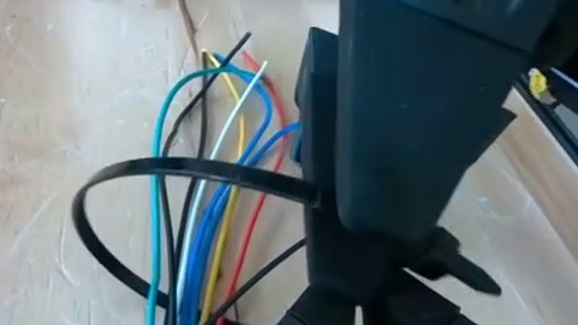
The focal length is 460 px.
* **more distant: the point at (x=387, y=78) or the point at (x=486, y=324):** point at (x=486, y=324)
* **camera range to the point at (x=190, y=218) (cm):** 18.2
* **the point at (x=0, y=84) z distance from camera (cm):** 21.0
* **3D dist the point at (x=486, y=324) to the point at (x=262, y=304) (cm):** 9.3
